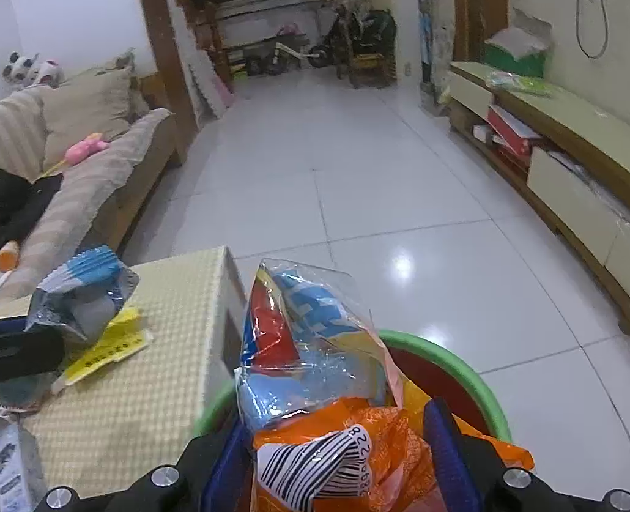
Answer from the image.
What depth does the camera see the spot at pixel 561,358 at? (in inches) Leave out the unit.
30.1
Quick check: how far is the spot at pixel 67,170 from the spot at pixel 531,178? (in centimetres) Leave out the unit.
184.5
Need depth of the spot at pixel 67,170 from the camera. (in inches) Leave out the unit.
52.5
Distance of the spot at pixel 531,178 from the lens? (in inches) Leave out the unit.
47.5
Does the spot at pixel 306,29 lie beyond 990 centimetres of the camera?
No
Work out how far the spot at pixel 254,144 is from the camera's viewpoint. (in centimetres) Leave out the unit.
217.2
